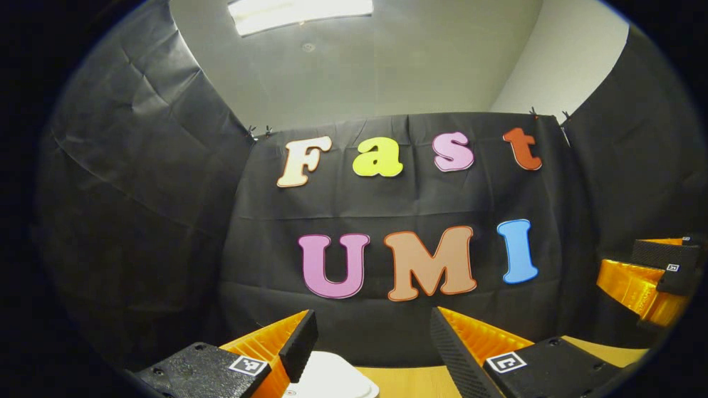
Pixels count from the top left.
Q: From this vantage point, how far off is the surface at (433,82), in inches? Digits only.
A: 77.9
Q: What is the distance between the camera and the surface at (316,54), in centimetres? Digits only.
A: 170.0
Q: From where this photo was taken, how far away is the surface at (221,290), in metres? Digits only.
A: 0.848
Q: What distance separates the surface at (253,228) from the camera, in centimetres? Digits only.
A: 95.0
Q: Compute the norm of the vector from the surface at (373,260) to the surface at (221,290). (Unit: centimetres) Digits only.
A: 73.8
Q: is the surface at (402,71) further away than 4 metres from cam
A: No
